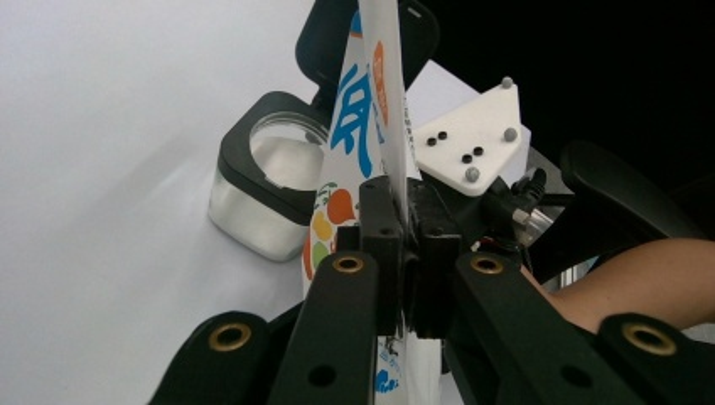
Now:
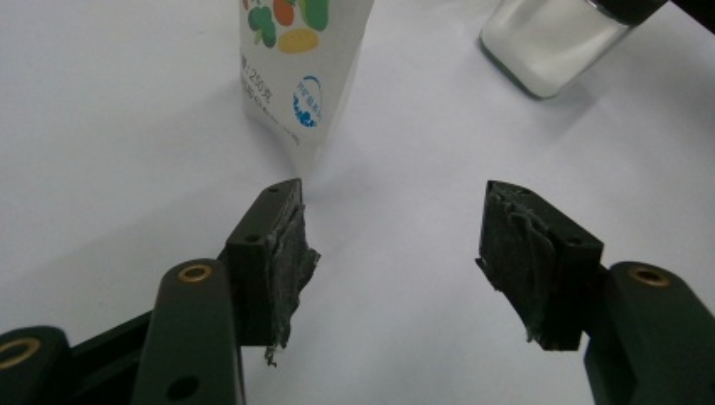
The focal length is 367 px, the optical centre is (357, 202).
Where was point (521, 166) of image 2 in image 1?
hidden
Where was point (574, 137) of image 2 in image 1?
hidden
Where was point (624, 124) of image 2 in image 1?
hidden
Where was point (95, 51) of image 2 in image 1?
out of view
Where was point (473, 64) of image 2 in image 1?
[204, 250]
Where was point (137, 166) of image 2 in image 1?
out of view
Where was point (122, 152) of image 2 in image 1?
out of view
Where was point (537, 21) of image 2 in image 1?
[243, 214]
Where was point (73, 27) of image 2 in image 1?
out of view
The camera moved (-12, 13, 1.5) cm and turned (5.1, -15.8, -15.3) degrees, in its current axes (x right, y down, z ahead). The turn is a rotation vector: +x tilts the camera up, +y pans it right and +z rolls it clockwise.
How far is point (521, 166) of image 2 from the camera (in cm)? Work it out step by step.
In image 1: hidden, so can't triangulate
Depth by eye ≈ 21.8 cm
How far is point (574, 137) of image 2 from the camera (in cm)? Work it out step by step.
In image 1: hidden, so can't triangulate
Depth by eye ≈ 24.9 cm
